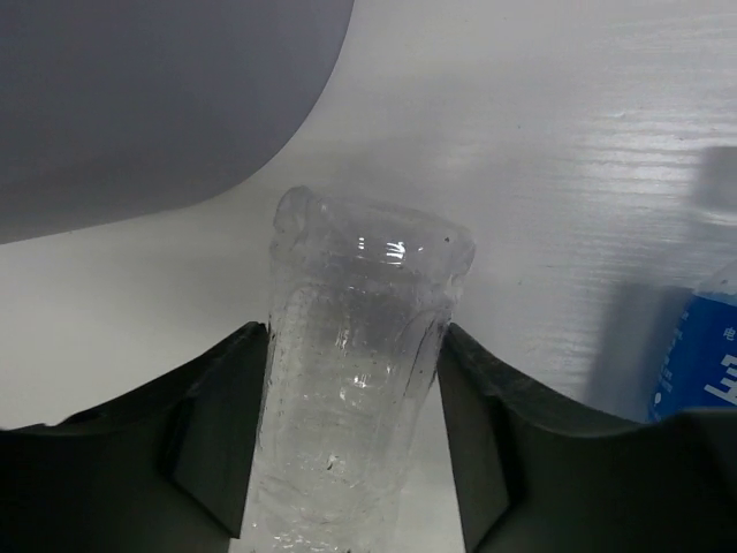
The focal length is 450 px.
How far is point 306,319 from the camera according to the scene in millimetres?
165

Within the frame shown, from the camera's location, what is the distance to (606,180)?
0.151 metres

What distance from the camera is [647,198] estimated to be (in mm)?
150

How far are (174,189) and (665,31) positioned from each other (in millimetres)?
163

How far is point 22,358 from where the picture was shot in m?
0.225

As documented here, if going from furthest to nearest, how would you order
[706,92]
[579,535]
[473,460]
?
1. [706,92]
2. [473,460]
3. [579,535]

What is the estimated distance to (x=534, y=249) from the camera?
0.161 m

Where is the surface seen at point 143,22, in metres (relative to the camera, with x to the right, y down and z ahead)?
(-0.039, -0.045, 0.076)

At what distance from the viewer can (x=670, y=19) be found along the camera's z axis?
13.9cm

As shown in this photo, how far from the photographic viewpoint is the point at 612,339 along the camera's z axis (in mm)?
160

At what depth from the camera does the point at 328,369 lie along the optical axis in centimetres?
16.8

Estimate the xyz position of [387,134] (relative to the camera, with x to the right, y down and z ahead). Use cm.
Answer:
(0.6, -5.4, 16.5)

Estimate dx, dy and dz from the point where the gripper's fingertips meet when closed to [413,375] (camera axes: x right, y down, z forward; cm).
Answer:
(2.1, 1.8, 1.7)

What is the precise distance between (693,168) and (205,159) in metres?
0.155

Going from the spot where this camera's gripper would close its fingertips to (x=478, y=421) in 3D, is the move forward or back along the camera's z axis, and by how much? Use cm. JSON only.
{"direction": "back", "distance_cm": 5.8}

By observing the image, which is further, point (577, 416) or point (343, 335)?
point (343, 335)

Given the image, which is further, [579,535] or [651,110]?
[651,110]

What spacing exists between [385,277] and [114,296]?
0.132m

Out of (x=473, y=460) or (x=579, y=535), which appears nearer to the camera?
(x=579, y=535)

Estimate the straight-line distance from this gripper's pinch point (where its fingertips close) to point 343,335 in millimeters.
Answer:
16

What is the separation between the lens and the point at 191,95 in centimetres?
10.1

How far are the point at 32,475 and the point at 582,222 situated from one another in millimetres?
159

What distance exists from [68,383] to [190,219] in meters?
0.111

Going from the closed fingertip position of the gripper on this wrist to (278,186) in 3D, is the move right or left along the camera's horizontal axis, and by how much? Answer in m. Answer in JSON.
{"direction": "left", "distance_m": 0.031}

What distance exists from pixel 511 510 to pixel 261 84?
0.119 m

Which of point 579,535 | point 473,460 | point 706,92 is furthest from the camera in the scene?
point 706,92

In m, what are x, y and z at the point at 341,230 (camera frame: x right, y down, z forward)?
(-0.011, -0.018, 0.158)
